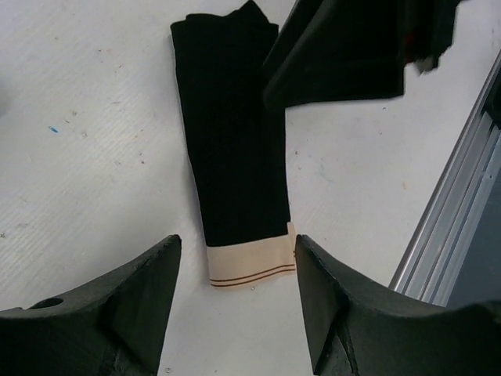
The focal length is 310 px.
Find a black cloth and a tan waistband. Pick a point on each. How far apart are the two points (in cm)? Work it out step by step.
Black cloth: pixel (236, 140), depth ≈ 25.9 cm
Tan waistband: pixel (246, 264), depth ≈ 25.6 cm
Difference across the image ≈ 10.4 cm
Depth difference = 25.9 − 25.6 = 0.3 cm
Total distance = √(difference across the image² + depth difference²) = √(10.4² + 0.3²) = 10.4 cm
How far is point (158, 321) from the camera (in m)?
0.11
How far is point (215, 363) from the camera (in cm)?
25.4
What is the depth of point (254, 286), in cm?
27.4
